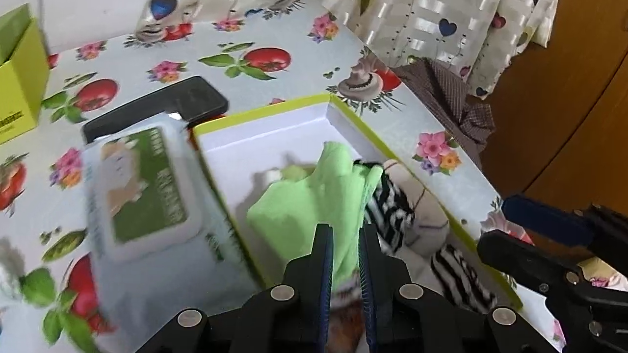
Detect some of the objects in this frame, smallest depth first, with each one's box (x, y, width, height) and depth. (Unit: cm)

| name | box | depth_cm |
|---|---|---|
| wet wipes pack | [83, 114, 176, 237] | 14.0 |
| light blue cloth | [91, 145, 169, 206] | 14.5 |
| black and white striped sock | [431, 244, 66, 70] | 17.4 |
| brown checkered cloth | [393, 58, 102, 110] | 62.5 |

